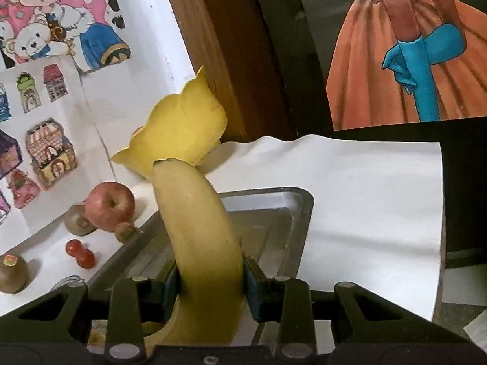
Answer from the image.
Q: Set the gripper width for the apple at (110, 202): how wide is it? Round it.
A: about 7 cm
